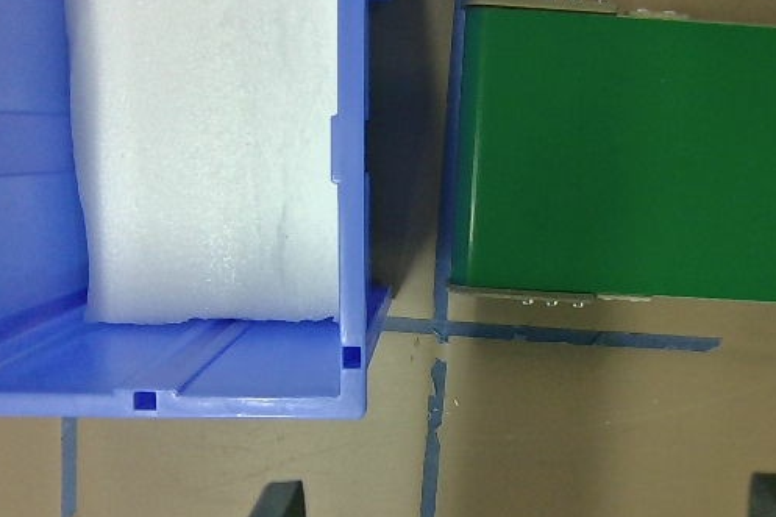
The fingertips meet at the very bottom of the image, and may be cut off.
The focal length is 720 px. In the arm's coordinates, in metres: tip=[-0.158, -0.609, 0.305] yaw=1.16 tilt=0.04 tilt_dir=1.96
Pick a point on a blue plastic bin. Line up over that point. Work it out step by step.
Blue plastic bin: at (35, 358)
Going straight down, the gripper lands at: (474, 284)
Error right in the image ≈ -0.233 m
Error up in the image ≈ -0.021 m
Image right, in the arm's axes = (cos(yaw), sin(yaw)) = (cos(1.16), sin(1.16)) = (0.399, 0.917)
Image up, in the arm's axes = (-sin(yaw), cos(yaw)) = (-0.917, 0.399)
Move = error right × image right + error up × image up = -0.233 × (0.399, 0.917) + (-0.021) × (-0.917, 0.399) = (-0.074, -0.222) m
Target = tip + move = (-0.158, -0.609) + (-0.074, -0.222) = (-0.232, -0.831) m
Distance to move = √((-0.074)² + (-0.222)²) = 0.234 m
Already lined up (within 0.02 m)? 0.234 ≥ 0.02, so no
